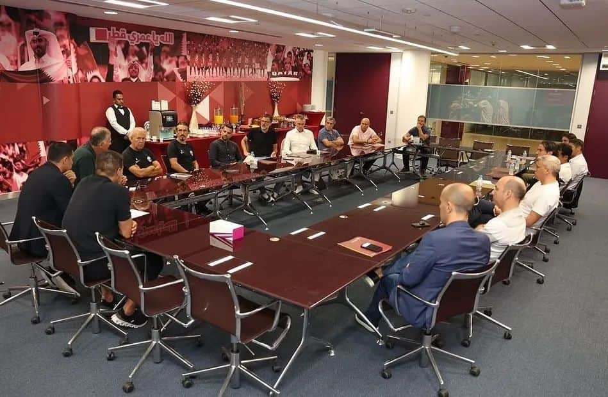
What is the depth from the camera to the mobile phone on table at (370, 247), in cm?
345.5
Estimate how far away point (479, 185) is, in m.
5.555
